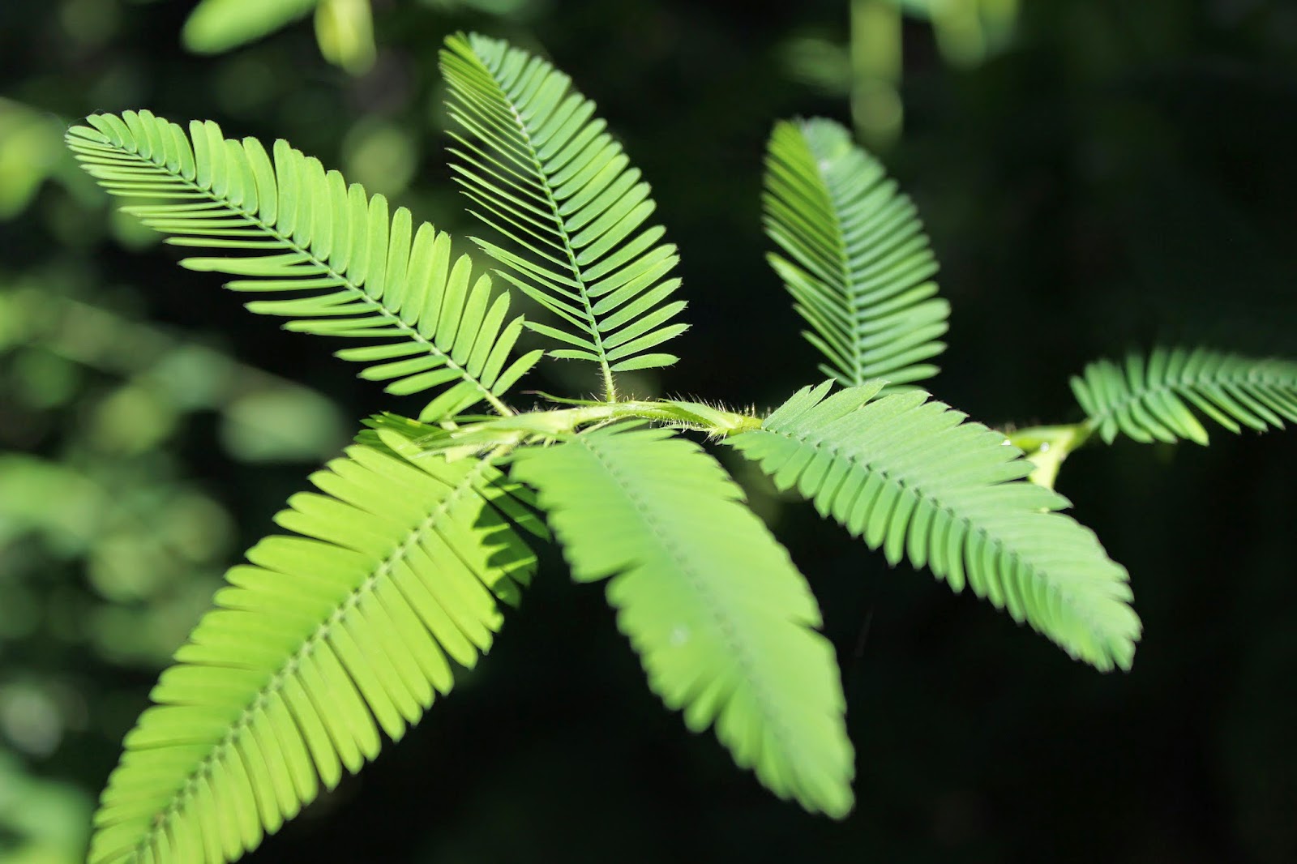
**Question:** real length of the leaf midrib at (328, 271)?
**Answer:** Around 0.041 metres, longest side.

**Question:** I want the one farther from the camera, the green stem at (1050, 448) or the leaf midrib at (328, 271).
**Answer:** I think the green stem.

